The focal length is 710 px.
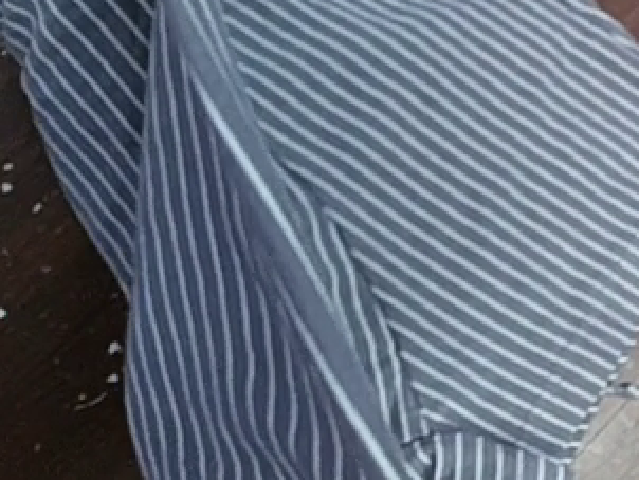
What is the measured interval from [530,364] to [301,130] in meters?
0.110

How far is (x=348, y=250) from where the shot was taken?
230 mm

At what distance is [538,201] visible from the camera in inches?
9.38

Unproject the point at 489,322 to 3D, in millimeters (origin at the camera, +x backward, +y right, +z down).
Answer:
(-227, 55, 27)

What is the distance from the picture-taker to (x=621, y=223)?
0.238 m

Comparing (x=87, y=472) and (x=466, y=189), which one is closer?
(x=87, y=472)

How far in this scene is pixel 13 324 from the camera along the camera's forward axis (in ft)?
0.745

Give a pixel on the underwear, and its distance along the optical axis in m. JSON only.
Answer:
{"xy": [445, 117], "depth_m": 0.245}

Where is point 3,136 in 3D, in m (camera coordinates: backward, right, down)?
(-0.238, -0.114, -0.036)

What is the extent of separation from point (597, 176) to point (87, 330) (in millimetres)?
185

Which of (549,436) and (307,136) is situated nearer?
(549,436)

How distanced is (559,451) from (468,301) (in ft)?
0.195

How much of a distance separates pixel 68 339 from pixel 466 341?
0.431 feet

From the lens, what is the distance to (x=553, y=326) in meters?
0.227

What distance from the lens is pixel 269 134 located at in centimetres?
24.0

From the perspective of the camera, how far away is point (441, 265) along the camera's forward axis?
0.232m

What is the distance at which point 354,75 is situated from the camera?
0.246 m
